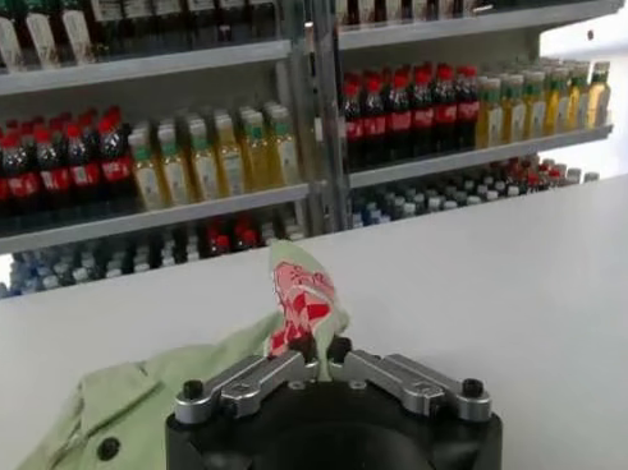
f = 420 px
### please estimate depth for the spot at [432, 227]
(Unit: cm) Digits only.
61.6

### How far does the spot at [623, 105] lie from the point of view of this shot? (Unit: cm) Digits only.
198.4

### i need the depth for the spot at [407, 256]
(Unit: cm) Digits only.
54.5

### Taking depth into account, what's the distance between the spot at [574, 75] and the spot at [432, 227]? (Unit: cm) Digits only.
101.0

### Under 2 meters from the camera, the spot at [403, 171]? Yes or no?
yes

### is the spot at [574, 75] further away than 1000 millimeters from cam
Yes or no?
yes

